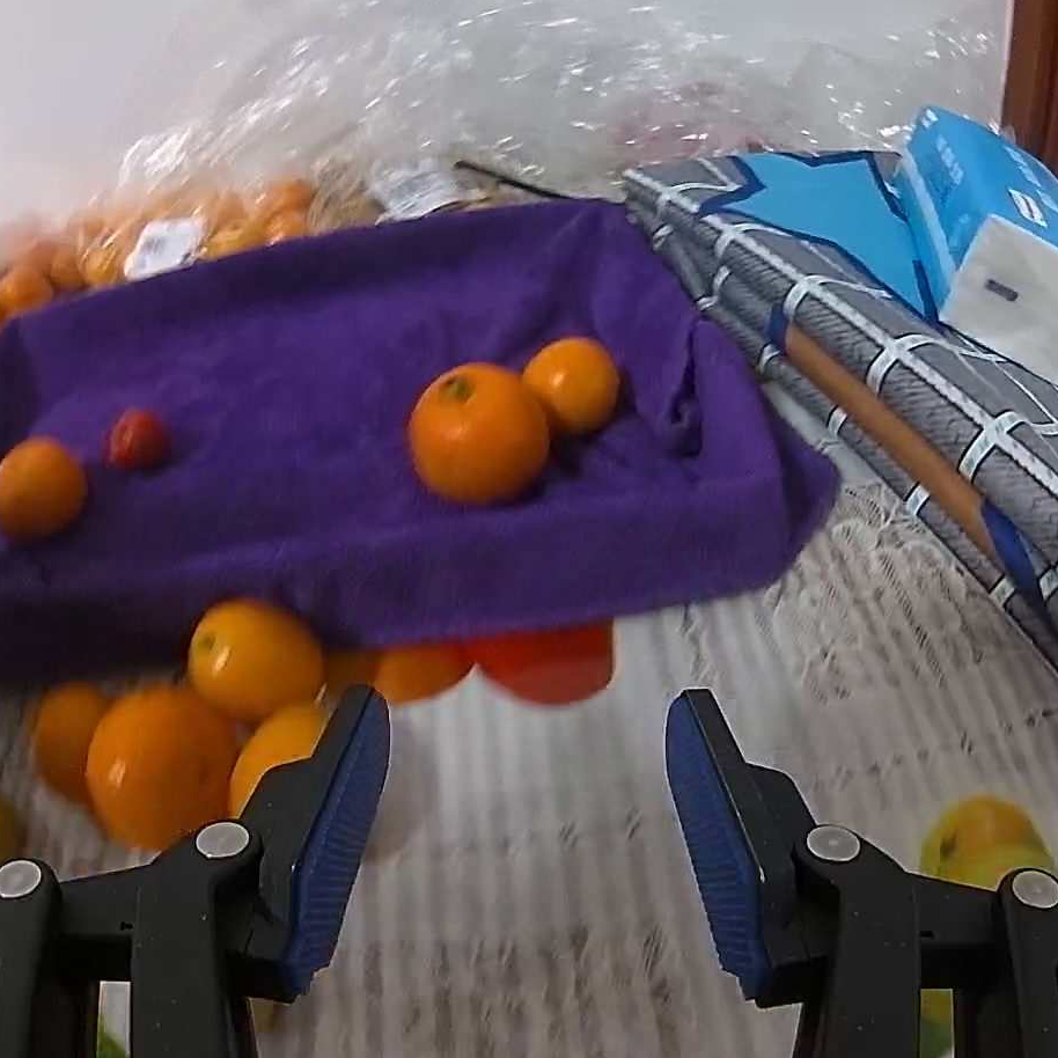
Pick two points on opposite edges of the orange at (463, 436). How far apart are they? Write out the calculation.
Real size ≈ 4.1 cm
Edge pixels: (410, 447), (545, 420)
Apparent size = √((545 − 410)² + (447 − 420)²) = 138 px
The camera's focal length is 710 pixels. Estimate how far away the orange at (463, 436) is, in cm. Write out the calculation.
Distance from the camera = focal length × real size ÷ apparent size = 710 × 4.1 ÷ 138 = 21.1 cm
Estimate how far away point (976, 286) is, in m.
0.226
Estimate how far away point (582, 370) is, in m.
0.226
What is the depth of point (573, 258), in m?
0.299
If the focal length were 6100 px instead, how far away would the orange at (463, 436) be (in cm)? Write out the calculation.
Distance from the camera = focal length × real size ÷ apparent size = 6100 × 4.1 ÷ 138 = 181.2 cm
